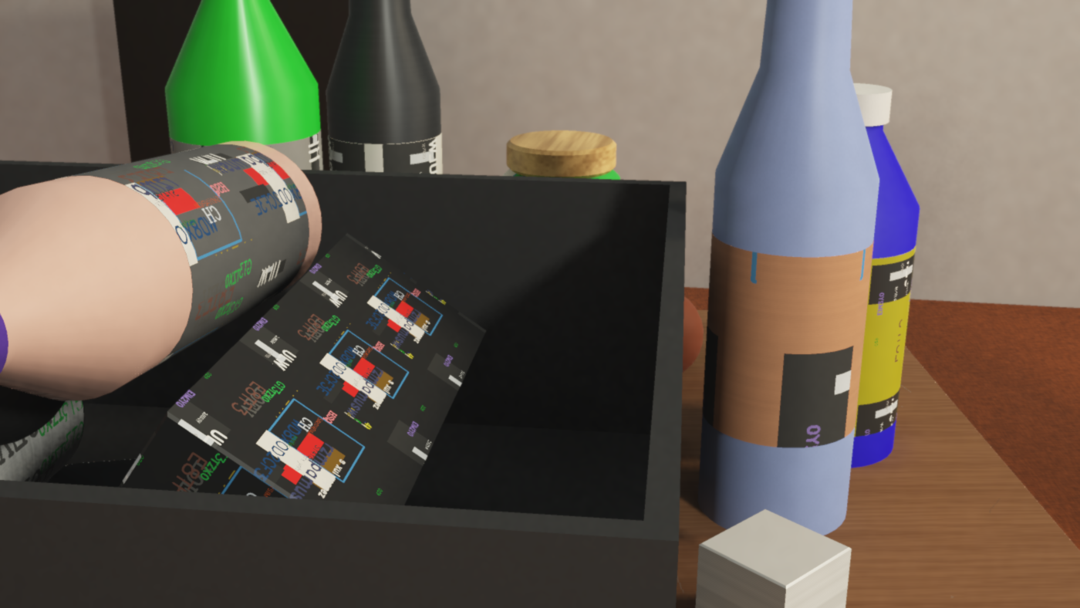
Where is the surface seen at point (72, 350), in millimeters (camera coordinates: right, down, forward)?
(-124, 12, 314)

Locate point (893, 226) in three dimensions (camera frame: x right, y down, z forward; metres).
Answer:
(0.145, -0.032, 0.484)

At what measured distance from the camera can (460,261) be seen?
52.5 cm

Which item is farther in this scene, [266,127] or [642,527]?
[266,127]

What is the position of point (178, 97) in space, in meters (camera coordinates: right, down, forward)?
(-0.162, -0.092, 0.530)

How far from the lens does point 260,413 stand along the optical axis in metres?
0.32

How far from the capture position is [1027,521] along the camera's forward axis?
1.556 ft

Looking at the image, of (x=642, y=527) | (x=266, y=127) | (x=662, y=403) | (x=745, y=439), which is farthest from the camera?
(x=266, y=127)

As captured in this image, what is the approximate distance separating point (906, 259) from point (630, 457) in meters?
0.14

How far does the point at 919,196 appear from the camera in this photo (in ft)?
10.94

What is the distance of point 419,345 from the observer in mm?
417

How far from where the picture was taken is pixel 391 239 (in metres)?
0.53

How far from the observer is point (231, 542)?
0.786 feet

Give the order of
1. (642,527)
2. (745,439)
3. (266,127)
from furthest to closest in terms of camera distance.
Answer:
(266,127) → (745,439) → (642,527)

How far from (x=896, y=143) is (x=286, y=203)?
3.09m

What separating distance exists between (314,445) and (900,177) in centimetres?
28.4

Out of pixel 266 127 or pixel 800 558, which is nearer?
pixel 800 558

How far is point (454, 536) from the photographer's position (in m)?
0.23

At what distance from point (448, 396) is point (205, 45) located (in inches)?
8.95

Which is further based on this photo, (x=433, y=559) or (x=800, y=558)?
(x=800, y=558)

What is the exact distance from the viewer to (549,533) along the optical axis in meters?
0.23

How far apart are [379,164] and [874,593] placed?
32.5 cm

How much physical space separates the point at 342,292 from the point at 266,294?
3.6 cm
